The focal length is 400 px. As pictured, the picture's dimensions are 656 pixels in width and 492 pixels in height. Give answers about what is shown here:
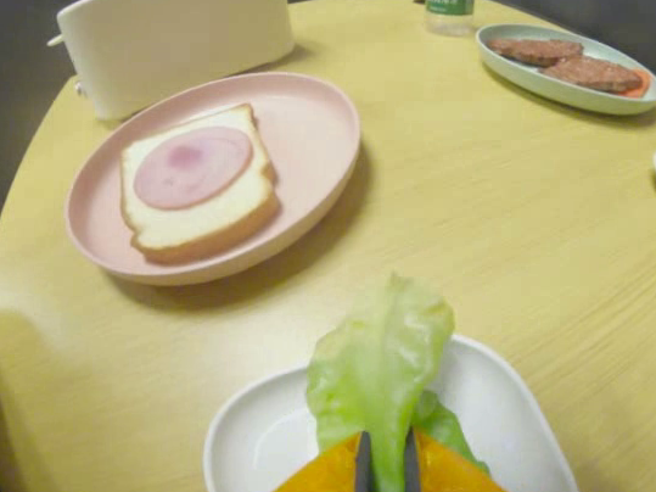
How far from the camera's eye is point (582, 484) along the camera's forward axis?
12.2 centimetres

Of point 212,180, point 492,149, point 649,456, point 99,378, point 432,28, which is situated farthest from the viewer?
point 432,28

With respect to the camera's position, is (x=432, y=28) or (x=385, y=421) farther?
(x=432, y=28)

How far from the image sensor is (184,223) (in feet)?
0.708

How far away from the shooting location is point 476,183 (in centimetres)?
24.5

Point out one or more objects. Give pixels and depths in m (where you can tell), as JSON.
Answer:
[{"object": "pink plate", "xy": [318, 133], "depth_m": 0.269}, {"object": "leafy greens", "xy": [379, 370]}, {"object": "white tray", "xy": [512, 425], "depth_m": 0.147}, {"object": "cream toaster", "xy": [178, 29], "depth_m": 0.295}]

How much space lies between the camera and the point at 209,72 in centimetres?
34.6

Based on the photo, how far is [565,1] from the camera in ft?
1.501

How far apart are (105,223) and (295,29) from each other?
0.413 m

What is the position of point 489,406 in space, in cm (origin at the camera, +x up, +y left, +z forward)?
(-8.3, -7.2, 15.7)

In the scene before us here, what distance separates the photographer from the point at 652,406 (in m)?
0.136

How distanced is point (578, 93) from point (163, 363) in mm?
363

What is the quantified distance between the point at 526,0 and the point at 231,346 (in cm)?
77.6

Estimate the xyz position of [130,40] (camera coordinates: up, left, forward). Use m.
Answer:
(0.213, 0.186, 0.280)

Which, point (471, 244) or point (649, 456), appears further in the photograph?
point (471, 244)

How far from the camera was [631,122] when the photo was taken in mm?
276

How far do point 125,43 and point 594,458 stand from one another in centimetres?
47.3

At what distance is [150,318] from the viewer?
0.684ft
